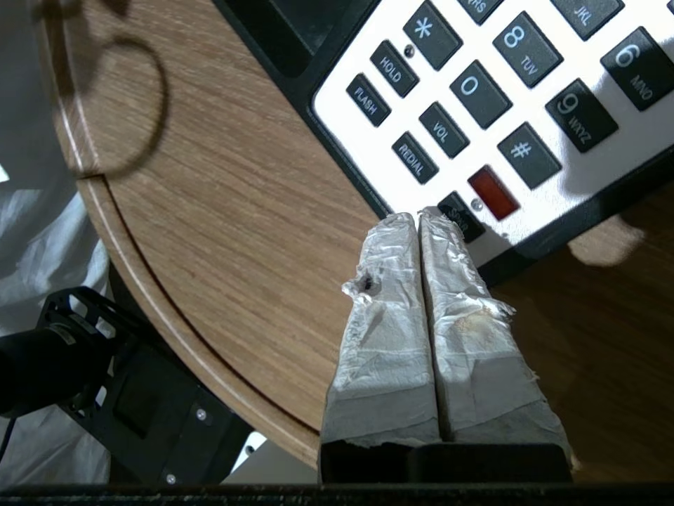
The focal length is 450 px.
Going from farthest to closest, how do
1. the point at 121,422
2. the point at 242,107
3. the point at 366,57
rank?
the point at 121,422
the point at 242,107
the point at 366,57

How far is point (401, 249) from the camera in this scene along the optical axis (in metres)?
0.114

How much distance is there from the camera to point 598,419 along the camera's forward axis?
0.156 metres

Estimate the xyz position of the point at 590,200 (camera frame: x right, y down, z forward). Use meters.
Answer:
(0.065, -0.014, 0.111)

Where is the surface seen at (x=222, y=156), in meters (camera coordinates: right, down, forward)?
(-0.054, -0.045, 0.218)

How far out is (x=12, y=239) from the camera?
0.621 m

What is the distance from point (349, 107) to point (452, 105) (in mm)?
32

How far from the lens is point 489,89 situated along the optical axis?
113 mm

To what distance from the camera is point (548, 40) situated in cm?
10.1

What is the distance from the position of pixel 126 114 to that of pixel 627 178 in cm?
23.6

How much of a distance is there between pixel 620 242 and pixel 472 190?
5.4 cm

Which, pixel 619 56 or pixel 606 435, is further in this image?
pixel 606 435

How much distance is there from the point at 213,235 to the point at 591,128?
181 mm

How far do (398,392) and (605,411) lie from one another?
11.6 centimetres

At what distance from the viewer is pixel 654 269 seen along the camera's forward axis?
0.132 metres

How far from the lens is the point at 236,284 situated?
0.233 metres

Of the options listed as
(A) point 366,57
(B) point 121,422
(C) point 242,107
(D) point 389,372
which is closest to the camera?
(D) point 389,372

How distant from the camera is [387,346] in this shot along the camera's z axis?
9.1 centimetres

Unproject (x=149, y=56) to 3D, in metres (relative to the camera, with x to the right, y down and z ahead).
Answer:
(-0.089, -0.094, 0.222)

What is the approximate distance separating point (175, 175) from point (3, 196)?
18.46 inches

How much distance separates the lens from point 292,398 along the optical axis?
0.234 meters

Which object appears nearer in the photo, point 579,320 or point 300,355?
point 579,320

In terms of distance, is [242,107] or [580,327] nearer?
[580,327]
